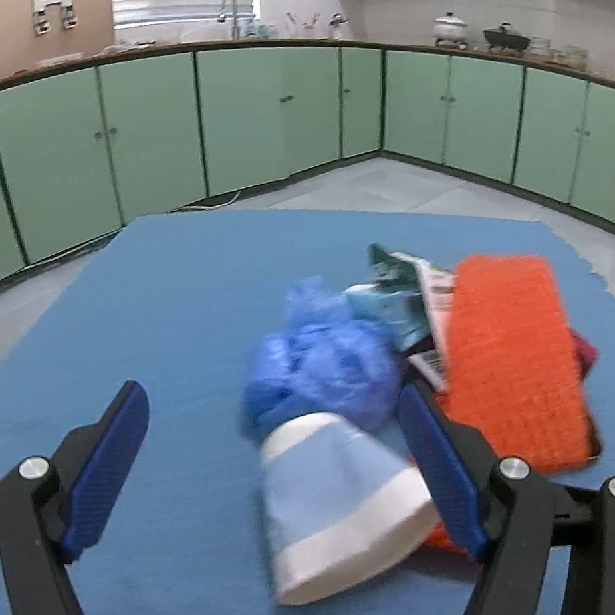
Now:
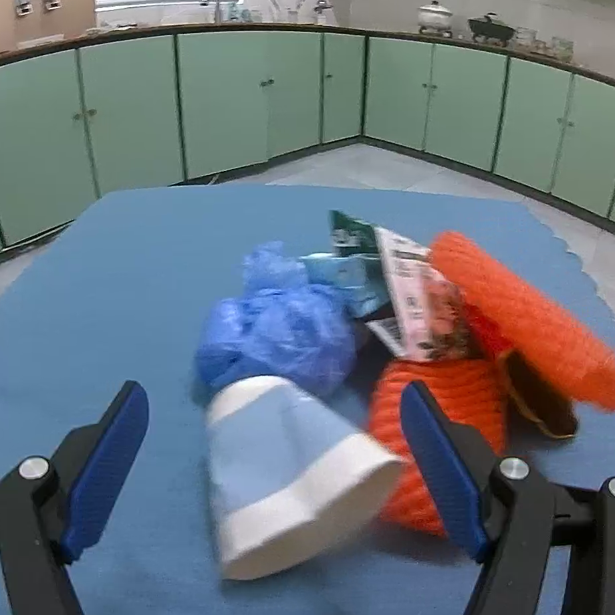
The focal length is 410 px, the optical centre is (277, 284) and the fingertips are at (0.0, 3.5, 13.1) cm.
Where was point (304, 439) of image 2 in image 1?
[359, 475]
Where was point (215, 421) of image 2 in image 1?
[271, 457]
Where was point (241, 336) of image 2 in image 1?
[289, 372]
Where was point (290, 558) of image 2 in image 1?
[343, 585]
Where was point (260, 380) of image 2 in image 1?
[314, 417]
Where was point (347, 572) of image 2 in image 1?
[392, 596]
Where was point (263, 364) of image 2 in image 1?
[313, 400]
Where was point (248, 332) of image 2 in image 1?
[297, 368]
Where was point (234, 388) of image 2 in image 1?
[288, 425]
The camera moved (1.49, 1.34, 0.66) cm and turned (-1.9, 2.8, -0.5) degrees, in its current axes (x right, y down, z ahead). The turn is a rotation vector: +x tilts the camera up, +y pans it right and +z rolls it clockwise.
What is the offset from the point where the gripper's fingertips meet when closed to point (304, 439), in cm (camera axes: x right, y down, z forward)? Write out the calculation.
Same point in image 1: (359, 475)
Lens distortion: too large to triangulate
Estimated depth ≈ 15.1 cm
Right of the camera ≈ 1.1 cm
Down from the camera ≈ 6.0 cm
From the fingertips = (right, down, depth) − fingertips = (1.1, 6.0, 15.1) − (0.0, 3.5, 13.1) = (1.1, 2.5, 2.0) cm
Is that point where the fingertips would close? no
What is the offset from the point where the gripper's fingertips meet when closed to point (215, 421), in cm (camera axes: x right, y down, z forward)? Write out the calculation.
Same point in image 1: (271, 457)
Lens distortion: small
With the camera's turn undone = (271, 457) rotated by (1.9, -2.8, 0.5) degrees = (250, 441)
Disparity in x = 250 − 215 = 35 px
Pixels from centre = 250 − 277 = -27 px
Depth = (focal length × move right − pixels from centre × move ahead) / disparity = (410 × 1.49 − (-27) × 0.66) / 35 = (610.9 − (-17.82)) / 35 = 628.72 / 35 = 18.0 cm
Right of the camera ≈ -2.8 cm
Down from the camera ≈ 6.3 cm
From the fingertips = (right, down, depth) − fingertips = (-2.8, 6.3, 18.0) − (0.0, 3.5, 13.1) = (-2.8, 2.8, 4.9) cm
Is that point where the fingertips would close? no
